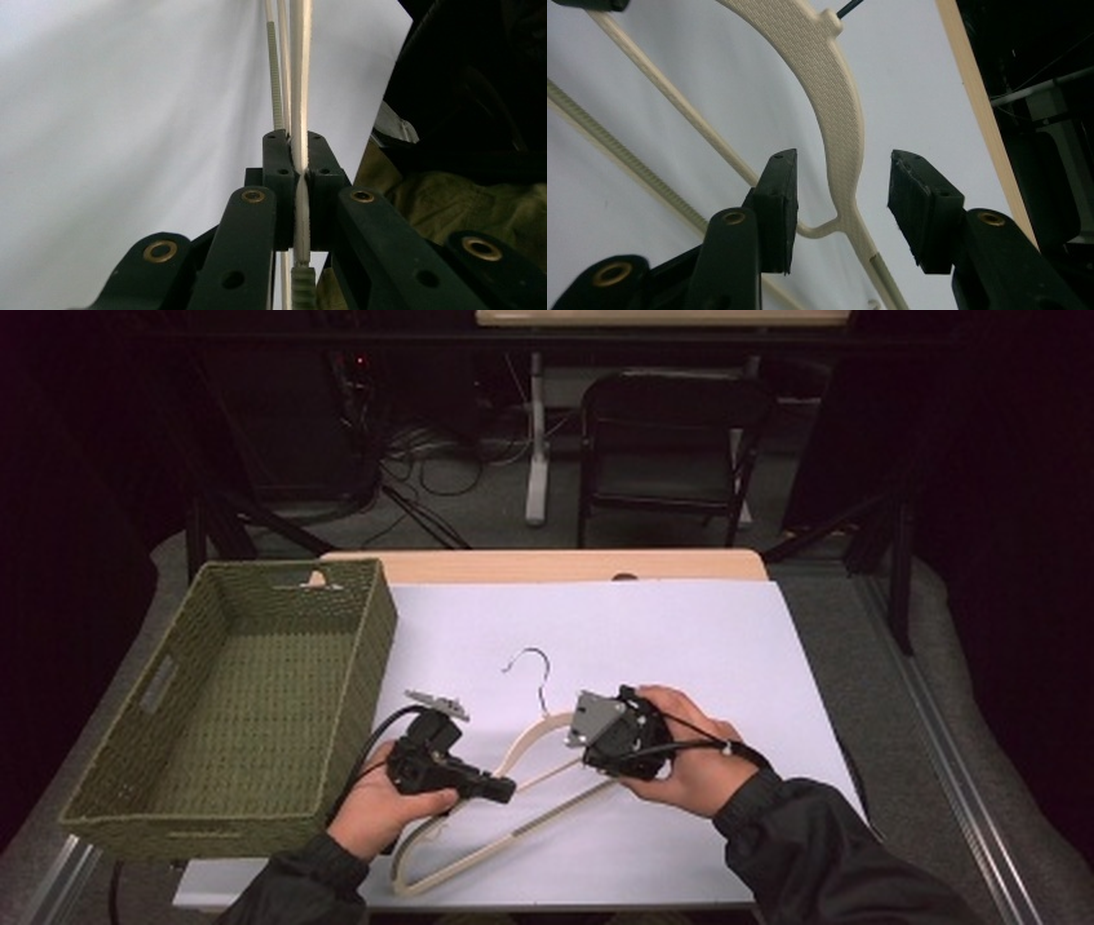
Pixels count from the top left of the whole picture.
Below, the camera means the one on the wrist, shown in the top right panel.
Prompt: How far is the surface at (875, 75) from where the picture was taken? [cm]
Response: Maybe 30.1 centimetres.

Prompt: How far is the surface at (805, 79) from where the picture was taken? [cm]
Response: Maybe 7.6 centimetres.

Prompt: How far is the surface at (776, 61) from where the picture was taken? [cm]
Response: Maybe 24.2 centimetres.

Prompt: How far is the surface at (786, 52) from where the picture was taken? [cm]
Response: Maybe 7.4 centimetres.

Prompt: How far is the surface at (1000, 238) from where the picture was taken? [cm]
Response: Maybe 6.0 centimetres.

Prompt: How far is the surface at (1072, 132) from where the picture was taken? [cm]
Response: Maybe 115.2 centimetres.

